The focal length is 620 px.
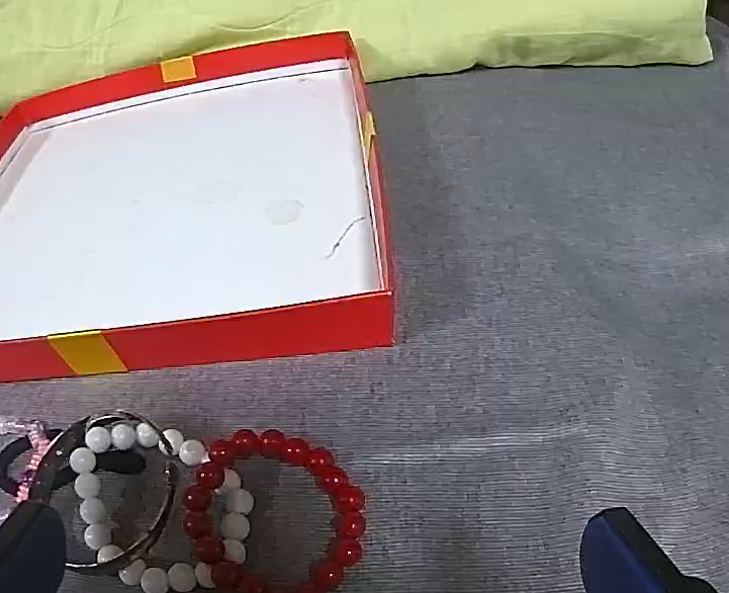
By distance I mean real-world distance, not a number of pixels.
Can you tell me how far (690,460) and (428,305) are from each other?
0.413 ft

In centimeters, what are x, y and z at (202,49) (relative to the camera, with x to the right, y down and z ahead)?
(-11.8, -18.6, 42.7)

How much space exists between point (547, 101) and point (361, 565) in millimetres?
331

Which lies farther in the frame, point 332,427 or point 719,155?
point 719,155

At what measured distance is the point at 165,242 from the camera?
0.302 meters

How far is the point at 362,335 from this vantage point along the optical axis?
243mm

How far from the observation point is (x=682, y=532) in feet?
0.591

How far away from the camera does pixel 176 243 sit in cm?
30.2

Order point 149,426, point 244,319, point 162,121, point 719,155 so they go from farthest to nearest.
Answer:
1. point 162,121
2. point 719,155
3. point 244,319
4. point 149,426

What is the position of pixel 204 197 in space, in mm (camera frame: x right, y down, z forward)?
(-86, -54, 327)

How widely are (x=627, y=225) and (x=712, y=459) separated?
14.0 cm

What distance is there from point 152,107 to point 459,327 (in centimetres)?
29.4

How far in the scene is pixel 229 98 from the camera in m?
0.411

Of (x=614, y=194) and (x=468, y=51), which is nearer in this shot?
(x=614, y=194)

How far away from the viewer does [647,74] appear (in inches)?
17.19

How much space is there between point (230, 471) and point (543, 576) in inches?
4.36

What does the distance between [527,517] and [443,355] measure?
0.076 m

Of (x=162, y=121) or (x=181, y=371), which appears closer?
(x=181, y=371)

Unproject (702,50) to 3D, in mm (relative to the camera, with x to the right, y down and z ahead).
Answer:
(288, -209, 440)

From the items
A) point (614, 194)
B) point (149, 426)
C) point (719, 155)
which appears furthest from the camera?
point (719, 155)

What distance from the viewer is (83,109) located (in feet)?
1.399

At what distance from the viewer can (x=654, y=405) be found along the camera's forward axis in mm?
219

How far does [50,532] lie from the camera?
9.5 cm
